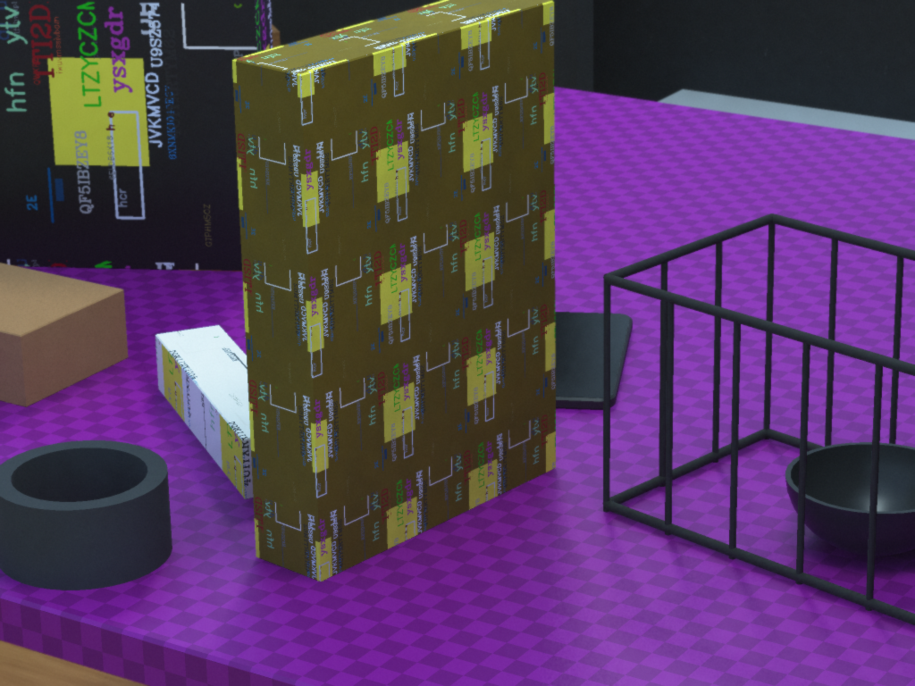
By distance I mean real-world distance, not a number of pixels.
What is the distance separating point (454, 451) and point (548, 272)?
120 millimetres

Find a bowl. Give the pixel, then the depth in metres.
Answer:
(850, 488), 1.538 metres

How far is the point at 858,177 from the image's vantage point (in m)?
2.151

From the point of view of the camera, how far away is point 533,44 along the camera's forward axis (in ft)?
4.932

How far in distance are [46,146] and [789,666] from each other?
804mm

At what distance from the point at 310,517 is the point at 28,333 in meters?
0.329

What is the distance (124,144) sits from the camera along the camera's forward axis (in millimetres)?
1935

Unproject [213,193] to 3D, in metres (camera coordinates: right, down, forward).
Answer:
(-0.177, -0.109, 1.940)

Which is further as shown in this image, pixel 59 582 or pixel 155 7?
pixel 155 7

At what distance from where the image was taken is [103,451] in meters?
1.529

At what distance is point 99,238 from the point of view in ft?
6.440

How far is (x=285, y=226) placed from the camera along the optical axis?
1.406 metres

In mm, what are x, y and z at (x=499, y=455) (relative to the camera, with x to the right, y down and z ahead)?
(24, 66, 1564)

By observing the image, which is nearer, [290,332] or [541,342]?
[290,332]

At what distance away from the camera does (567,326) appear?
181.6 cm

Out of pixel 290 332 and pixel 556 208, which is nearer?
pixel 290 332

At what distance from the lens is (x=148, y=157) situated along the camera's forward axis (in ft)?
6.352

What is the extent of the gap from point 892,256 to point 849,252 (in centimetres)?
3.2
